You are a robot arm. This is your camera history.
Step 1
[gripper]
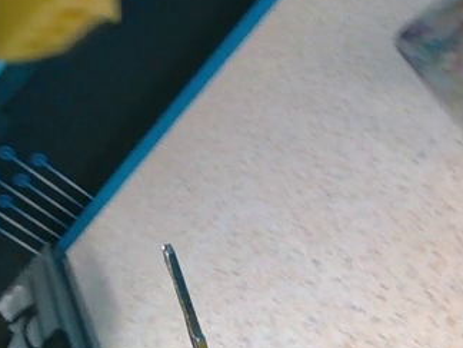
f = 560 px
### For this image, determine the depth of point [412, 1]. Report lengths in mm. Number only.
522

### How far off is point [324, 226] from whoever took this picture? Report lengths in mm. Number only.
420

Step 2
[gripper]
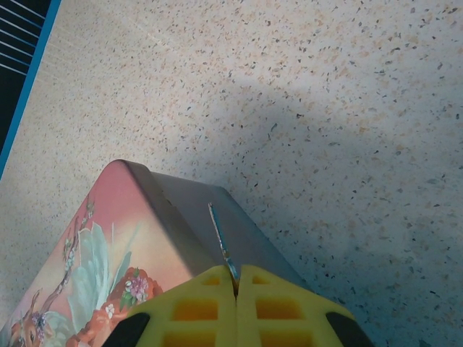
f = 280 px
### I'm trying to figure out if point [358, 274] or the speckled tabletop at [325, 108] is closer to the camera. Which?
point [358, 274]

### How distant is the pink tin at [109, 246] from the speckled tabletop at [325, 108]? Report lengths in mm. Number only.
142

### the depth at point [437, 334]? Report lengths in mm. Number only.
124

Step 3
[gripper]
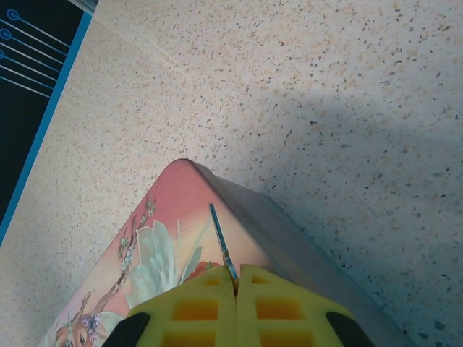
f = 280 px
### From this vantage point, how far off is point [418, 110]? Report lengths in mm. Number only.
162

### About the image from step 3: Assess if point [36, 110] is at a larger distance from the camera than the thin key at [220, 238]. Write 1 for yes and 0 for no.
1

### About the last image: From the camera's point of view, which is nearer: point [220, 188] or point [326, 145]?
point [220, 188]

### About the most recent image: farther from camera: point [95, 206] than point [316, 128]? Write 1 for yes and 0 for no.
1

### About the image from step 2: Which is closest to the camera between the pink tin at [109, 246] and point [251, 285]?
point [251, 285]

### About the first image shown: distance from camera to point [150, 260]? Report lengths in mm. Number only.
565

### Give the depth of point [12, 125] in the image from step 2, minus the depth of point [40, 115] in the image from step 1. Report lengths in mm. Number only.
-207

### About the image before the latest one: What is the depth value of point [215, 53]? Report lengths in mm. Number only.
236

